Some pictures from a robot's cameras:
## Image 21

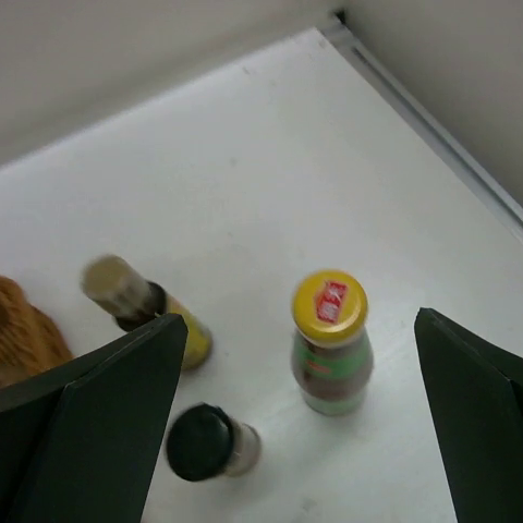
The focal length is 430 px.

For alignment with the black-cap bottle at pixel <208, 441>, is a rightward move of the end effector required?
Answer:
No
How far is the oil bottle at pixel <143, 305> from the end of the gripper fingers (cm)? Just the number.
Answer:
14.8
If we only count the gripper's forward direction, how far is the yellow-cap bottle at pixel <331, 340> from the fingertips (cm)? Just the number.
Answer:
1.2
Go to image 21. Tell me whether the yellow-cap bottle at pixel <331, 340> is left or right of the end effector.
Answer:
right
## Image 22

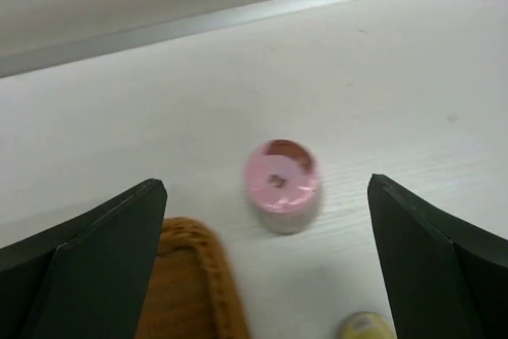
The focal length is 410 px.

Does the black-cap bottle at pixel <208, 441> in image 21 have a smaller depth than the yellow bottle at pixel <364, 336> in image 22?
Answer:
Yes
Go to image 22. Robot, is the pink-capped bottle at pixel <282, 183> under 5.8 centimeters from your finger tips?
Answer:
No
